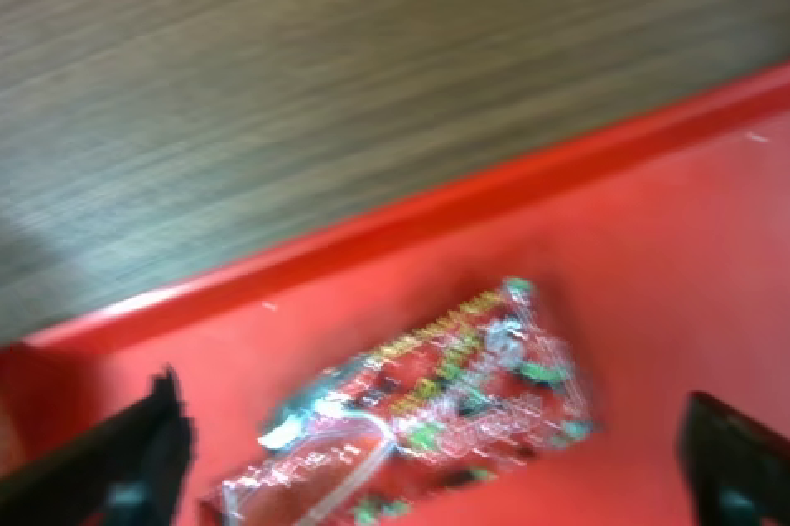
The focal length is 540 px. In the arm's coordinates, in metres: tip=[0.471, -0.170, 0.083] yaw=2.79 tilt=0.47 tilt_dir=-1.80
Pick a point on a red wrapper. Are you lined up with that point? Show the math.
Red wrapper: pixel (439, 411)
Spot straight below the gripper: (446, 333)
Error right in the image ≈ -0.002 m
Error up in the image ≈ -0.026 m
Image right, in the arm's axes = (cos(yaw), sin(yaw)) = (cos(2.79), sin(2.79)) = (-0.939, 0.344)
Image up, in the arm's axes = (-sin(yaw), cos(yaw)) = (-0.344, -0.939)
Move = error right × image right + error up × image up = -0.002 × (-0.939, 0.344) + (-0.026) × (-0.344, -0.939) = (0.011, 0.024) m
Goal = tip + move = (0.471, -0.170) + (0.011, 0.024) = (0.482, -0.146) m
Length of the move = √(0.011² + 0.024²) = 0.026 m
Lined up (within 0.02 m)? 0.026 ≥ 0.02, so no
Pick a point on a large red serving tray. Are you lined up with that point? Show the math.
Large red serving tray: pixel (729, 234)
Spot straight below the gripper: (446, 333)
Error right in the image ≈ 0.095 m
Error up in the image ≈ 0.035 m
Image right, in the arm's axes = (cos(yaw), sin(yaw)) = (cos(2.79), sin(2.79)) = (-0.939, 0.344)
Image up, in the arm's axes = (-sin(yaw), cos(yaw)) = (-0.344, -0.939)
Move = error right × image right + error up × image up = 0.095 × (-0.939, 0.344) + 0.035 × (-0.344, -0.939) = (-0.101, 0.000) m
Goal = tip + move = (0.471, -0.170) + (-0.101, 0.000) = (0.370, -0.170) m
Length of the move = √((-0.101)² + 0.000²) = 0.101 m
Lined up (within 0.02 m)? 0.101 ≥ 0.02, so no
